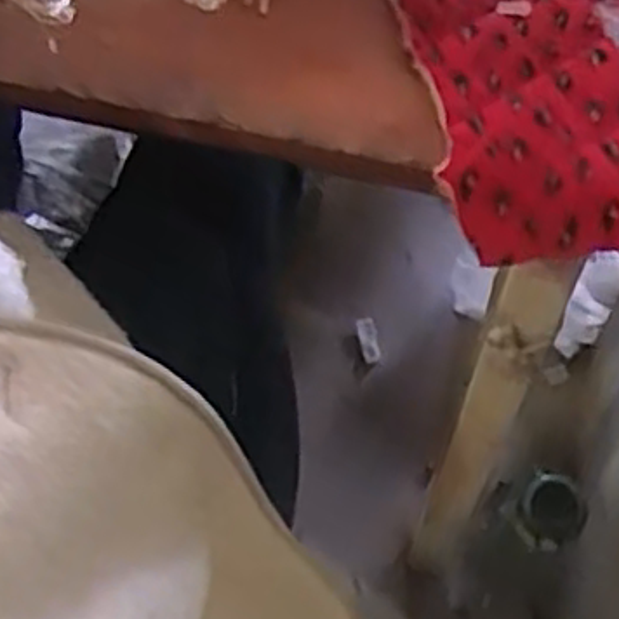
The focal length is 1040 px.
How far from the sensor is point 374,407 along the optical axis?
1272 mm

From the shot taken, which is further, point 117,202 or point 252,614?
point 117,202

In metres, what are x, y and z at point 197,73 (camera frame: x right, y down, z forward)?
(-0.057, -0.121, 0.539)

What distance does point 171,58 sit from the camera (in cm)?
54.3

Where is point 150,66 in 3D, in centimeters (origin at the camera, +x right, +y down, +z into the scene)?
(-8.2, -12.5, 54.0)

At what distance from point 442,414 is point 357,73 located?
2.465ft

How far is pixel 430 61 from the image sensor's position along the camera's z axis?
53.0cm

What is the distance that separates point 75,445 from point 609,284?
1102 millimetres

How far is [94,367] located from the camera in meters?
0.336

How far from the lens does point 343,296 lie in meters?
1.298

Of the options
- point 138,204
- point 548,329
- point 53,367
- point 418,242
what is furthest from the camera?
point 418,242

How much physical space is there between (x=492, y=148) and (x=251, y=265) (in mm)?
271

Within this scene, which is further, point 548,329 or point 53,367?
point 548,329

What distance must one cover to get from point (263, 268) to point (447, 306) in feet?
2.077

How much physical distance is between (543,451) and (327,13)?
70.9 centimetres

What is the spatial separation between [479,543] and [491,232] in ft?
2.404

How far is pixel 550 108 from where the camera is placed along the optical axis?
0.510m

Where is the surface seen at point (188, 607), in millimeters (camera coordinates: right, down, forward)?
(-44, 110, 386)

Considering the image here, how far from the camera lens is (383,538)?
3.849ft

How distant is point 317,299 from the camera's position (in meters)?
1.311

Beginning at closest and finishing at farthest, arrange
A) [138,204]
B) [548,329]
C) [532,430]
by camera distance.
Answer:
[548,329], [138,204], [532,430]

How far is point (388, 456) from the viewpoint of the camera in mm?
1225

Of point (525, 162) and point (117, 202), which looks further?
point (117, 202)
